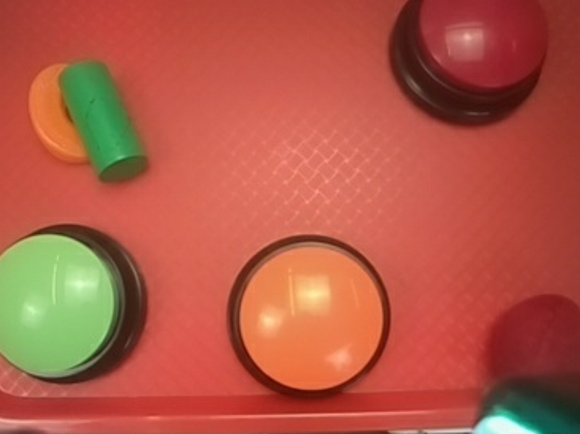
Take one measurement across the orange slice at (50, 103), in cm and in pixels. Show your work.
Physical size ~ 5.2 cm
Endpoints: (43, 71), (63, 160)
Size in pixels = sqrt((63 - 43)**2 + (160 - 71)**2) = 91 px
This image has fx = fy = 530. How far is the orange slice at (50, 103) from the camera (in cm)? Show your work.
Distance = focal length * physical size / size in pixels = 530 * 5.2 / 91 = 30.3 cm
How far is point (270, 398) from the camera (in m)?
0.279
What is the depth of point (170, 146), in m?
0.291
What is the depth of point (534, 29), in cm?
26.5
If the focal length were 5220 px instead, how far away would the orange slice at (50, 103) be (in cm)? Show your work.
Distance = focal length * physical size / size in pixels = 5220 * 5.2 / 91 = 298.3 cm
